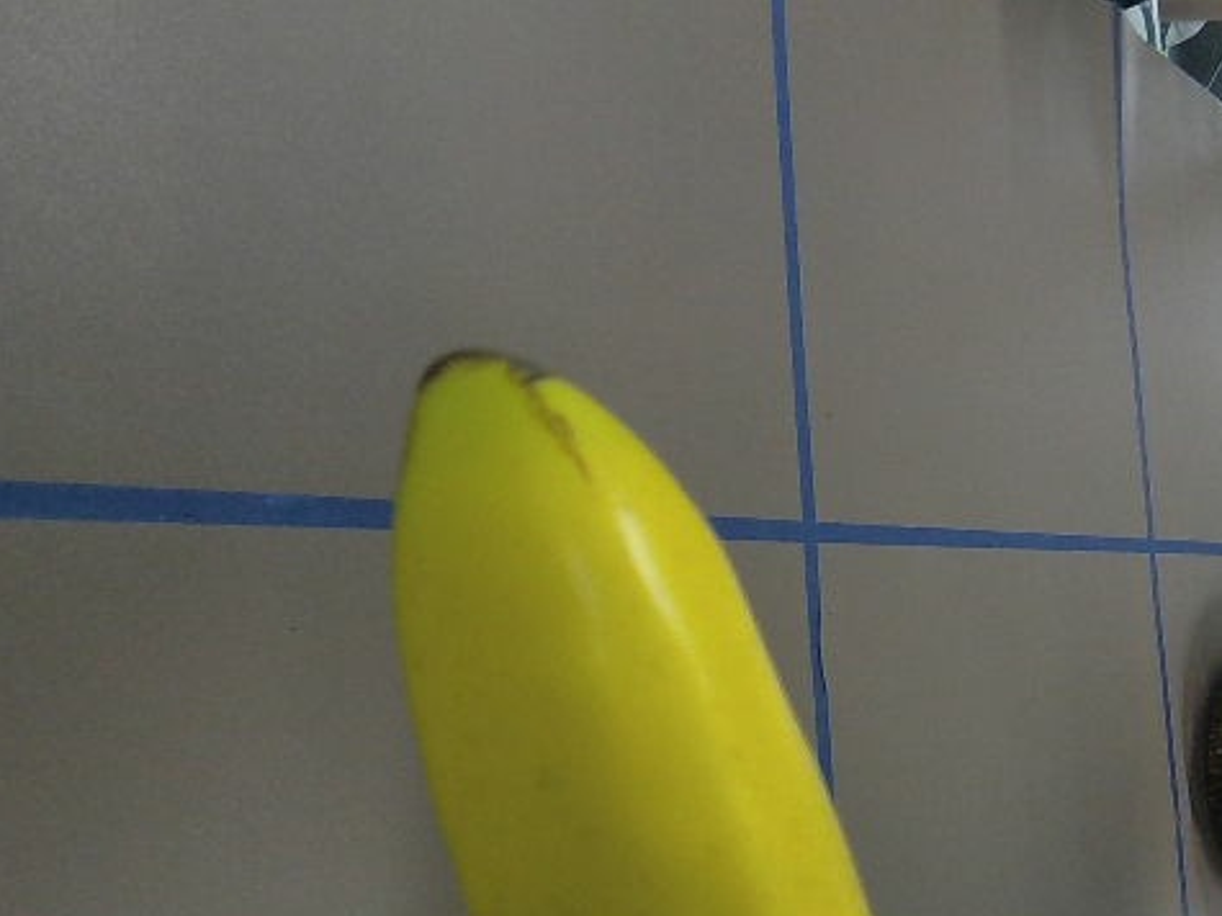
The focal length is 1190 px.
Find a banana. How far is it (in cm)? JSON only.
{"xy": [649, 847], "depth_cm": 12.5}
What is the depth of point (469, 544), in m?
0.135
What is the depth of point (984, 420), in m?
0.690
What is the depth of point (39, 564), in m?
0.314
